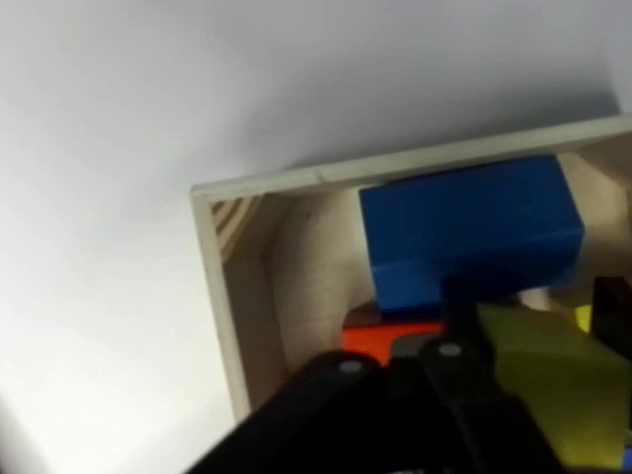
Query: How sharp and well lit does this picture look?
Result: Slightly blurry, with dark shadows
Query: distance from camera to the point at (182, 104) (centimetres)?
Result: about 23.0 cm
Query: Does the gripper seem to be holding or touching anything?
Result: It appears to be holding a yellow block.
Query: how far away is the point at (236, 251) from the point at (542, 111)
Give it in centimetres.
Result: about 11.5 cm
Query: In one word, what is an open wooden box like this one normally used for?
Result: Storage
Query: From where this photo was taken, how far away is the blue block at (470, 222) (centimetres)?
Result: about 18.4 cm
